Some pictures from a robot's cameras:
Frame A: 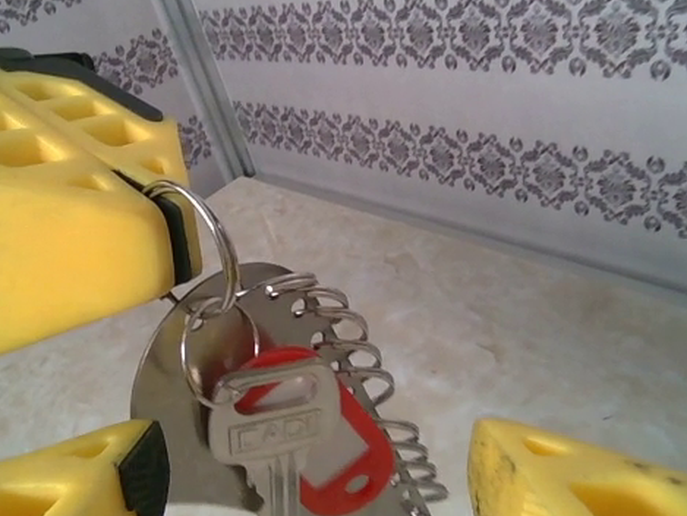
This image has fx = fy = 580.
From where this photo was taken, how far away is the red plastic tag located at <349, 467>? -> 11.9 cm
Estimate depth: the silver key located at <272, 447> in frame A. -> 10.7 cm
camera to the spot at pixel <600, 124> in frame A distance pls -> 46.7 cm
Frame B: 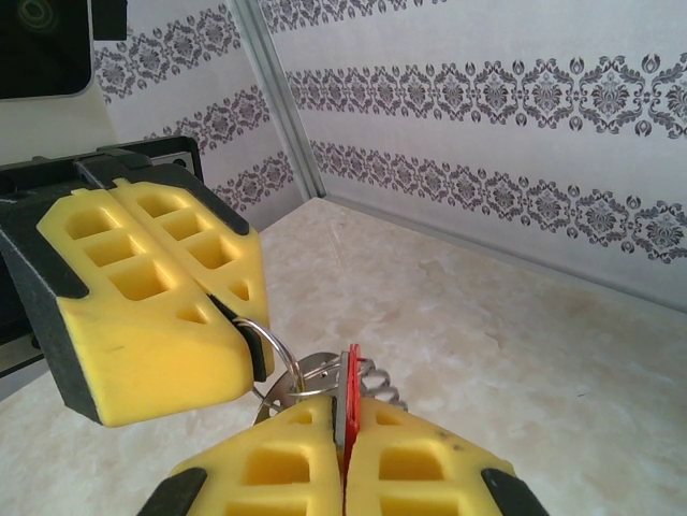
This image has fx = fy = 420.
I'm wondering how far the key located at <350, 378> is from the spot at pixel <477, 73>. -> 47.8 cm
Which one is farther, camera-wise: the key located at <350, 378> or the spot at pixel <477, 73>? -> the spot at pixel <477, 73>
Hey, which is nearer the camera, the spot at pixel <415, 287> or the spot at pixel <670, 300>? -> the spot at pixel <670, 300>
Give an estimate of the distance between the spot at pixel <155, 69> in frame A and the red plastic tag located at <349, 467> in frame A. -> 77.5 cm
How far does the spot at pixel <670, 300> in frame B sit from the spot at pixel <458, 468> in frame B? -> 50.2 cm
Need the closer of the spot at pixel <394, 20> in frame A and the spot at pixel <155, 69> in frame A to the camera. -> the spot at pixel <394, 20> in frame A
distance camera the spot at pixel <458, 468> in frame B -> 6.3 cm
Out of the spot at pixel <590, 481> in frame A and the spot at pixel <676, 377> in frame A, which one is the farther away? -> the spot at pixel <676, 377> in frame A
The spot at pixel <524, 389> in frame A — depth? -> 44.1 cm
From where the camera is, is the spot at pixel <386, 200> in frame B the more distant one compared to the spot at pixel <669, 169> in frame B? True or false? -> true
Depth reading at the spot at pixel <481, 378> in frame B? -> 42.5 cm
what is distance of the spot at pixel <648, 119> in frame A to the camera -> 43.8 cm
